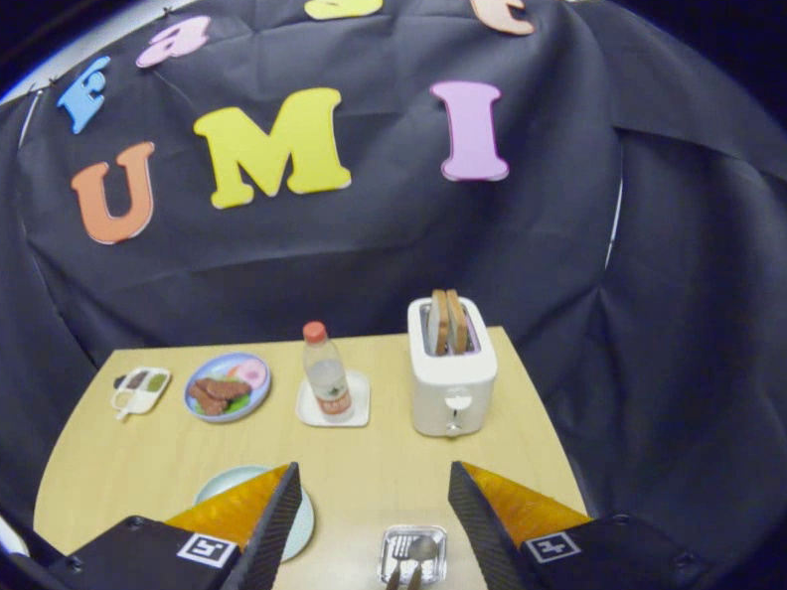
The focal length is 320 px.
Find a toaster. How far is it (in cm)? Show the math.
Location: (452, 374)
Opposite edges: (413, 369), (496, 364)
Apparent size = √((496 − 413)² + (369 − 364)²) = 83 px
Physical size ≈ 11.5 cm
Depth = focal length × physical size ÷ apparent size = 320 × 11.5 ÷ 83 = 44.3 cm
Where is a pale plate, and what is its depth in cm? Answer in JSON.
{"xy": [228, 479], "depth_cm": 42.4}
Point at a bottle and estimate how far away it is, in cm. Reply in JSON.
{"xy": [324, 368], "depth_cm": 45.1}
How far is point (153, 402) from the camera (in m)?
0.581
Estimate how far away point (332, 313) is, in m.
0.810
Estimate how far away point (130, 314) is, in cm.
78.7
